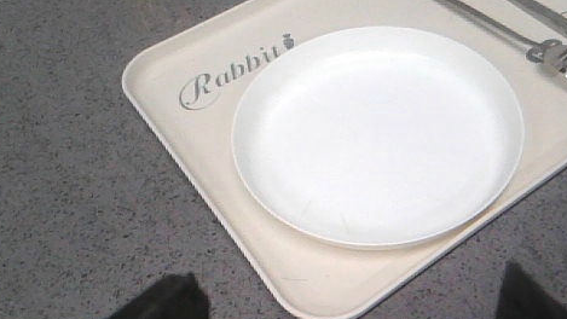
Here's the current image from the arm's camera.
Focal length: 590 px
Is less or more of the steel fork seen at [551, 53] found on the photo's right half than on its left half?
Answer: More
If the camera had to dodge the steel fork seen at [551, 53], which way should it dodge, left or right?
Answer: Left
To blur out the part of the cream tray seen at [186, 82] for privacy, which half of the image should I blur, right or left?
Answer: Left
